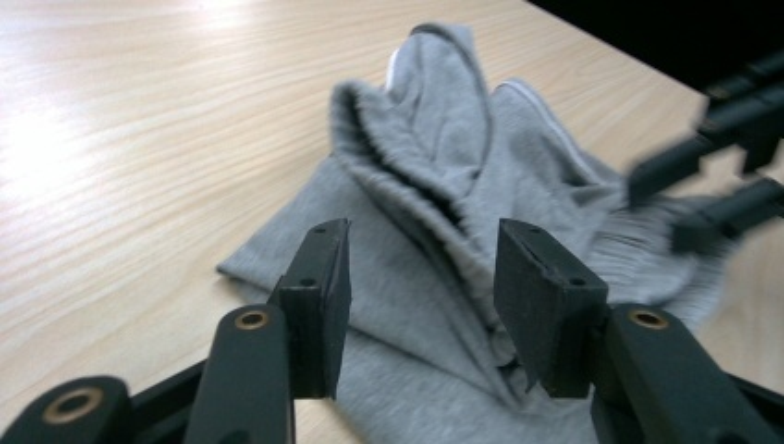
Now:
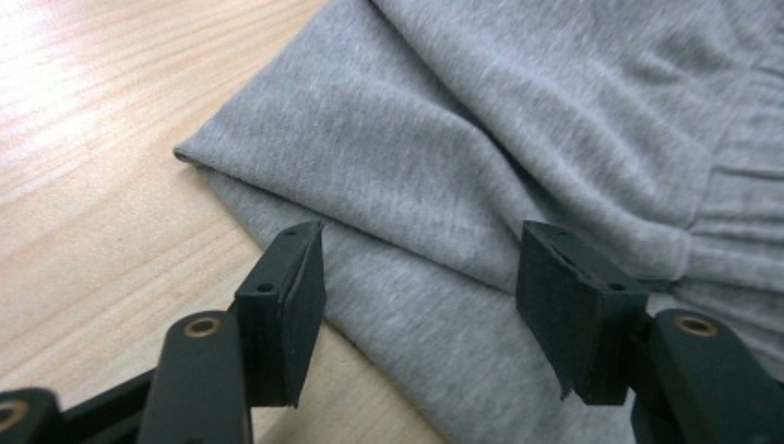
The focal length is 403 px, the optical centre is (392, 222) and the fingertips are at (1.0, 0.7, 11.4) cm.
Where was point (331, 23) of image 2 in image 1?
[327, 175]
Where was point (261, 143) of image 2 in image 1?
[283, 263]
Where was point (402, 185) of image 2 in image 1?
[381, 293]
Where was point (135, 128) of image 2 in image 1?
[184, 245]
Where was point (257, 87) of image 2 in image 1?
[279, 222]
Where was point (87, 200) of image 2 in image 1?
[150, 301]
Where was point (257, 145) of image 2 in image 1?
[280, 264]
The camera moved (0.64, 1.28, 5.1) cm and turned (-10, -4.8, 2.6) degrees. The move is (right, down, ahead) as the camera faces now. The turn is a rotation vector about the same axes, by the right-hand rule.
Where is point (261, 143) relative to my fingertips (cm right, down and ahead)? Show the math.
Same point in image 1: (283, 263)
Lens distortion: small
Corrected for the turn = (283, 263) rotated by (10, 4.8, -2.6) degrees = (319, 196)
Shift in x = 319 - 261 = 58 px
Pixels from centre = 319 - 392 = -73 px
Depth = (focal length · move right - pixels from centre · move ahead) / shift = (403 · 0.64 - (-73) · 5.1) / 58 = (257.92 - (-372.3)) / 58 = 630.22 / 58 = 10.9 cm
Right of the camera = (x - centre x) · depth / focal length = (261 - 392) · 10.9 / 403 = -3.5 cm
Down from the camera = (y - centre y) · depth / focal length = (143 - 222) · 10.9 / 403 = -2.1 cm
Offset = (right, down, depth) - fingertips = (-3.5, -2.1, 10.9) - (1.0, 0.7, 11.4) = (-4.5, -2.8, -0.5) cm
Between the fingers? no
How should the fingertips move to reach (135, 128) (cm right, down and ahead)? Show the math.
Same point in image 1: (184, 245)
Lens distortion: small
Corrected for the turn = (184, 245) rotated by (10, 4.8, -2.6) degrees = (224, 183)
Shift in x = 224 - 135 = 89 px
Pixels from centre = 224 - 392 = -168 px
Depth = (focal length · move right - pixels from centre · move ahead) / shift = (403 · 0.64 - (-168) · 5.1) / 89 = (257.92 - (-856.8)) / 89 = 1114.72 / 89 = 12.5 cm
Right of the camera = (x - centre x) · depth / focal length = (135 - 392) · 12.5 / 403 = -8.0 cm
Down from the camera = (y - centre y) · depth / focal length = (128 - 222) · 12.5 / 403 = -2.9 cm
Offset = (right, down, depth) - fingertips = (-8.0, -2.9, 12.5) - (1.0, 0.7, 11.4) = (-9.0, -3.6, 1.1) cm
Between the fingers? no
